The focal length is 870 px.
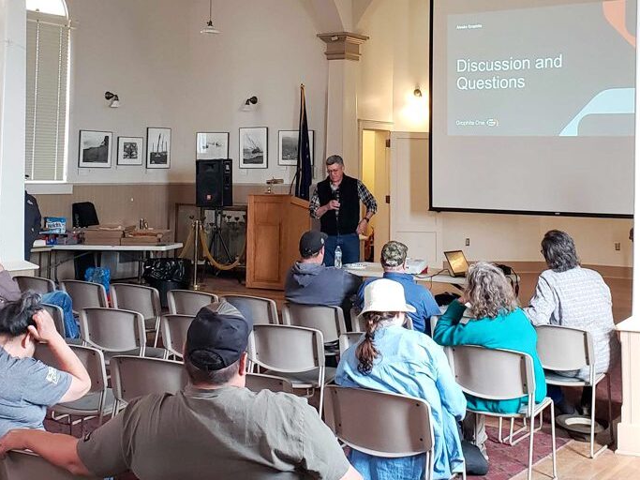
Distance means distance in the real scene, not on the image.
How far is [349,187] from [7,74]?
3578 mm

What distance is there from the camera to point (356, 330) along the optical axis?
5.67m

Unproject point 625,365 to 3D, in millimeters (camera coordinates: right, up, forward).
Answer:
(1765, -724, 5127)

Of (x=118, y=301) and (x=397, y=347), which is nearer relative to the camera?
(x=397, y=347)

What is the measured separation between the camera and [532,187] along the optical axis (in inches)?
407

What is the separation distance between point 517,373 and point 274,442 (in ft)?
7.76

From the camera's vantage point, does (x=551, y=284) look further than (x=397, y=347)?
Yes

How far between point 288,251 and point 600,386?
5042mm

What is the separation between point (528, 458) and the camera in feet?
16.4

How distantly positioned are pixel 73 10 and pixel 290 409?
10.8 m

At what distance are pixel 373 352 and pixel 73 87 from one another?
31.0 feet

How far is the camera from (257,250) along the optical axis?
11.1 m

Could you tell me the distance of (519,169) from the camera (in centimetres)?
1036

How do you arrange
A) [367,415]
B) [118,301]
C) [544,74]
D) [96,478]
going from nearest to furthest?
[96,478] → [367,415] → [118,301] → [544,74]

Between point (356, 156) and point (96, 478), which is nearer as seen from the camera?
point (96, 478)

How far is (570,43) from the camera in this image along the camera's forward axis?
9719mm

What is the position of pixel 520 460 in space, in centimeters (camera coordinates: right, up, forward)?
(113, -124, 497)

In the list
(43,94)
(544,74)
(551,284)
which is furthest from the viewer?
(43,94)

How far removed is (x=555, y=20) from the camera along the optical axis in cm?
980

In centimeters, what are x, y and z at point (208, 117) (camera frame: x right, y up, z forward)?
(-169, 186, 1318)

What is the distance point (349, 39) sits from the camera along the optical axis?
12059 mm

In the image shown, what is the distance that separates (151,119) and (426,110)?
4.10 m

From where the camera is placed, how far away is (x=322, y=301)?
6002 mm
